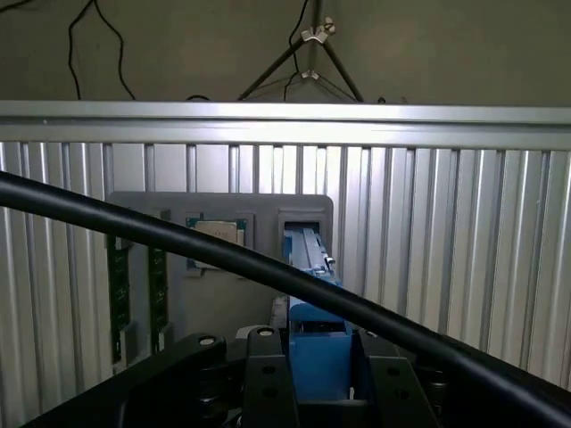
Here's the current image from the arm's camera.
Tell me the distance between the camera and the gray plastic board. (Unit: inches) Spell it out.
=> thirteen inches
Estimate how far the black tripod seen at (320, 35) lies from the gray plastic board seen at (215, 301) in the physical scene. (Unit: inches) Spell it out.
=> twenty-six inches
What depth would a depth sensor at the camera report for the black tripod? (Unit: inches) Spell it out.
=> thirty inches
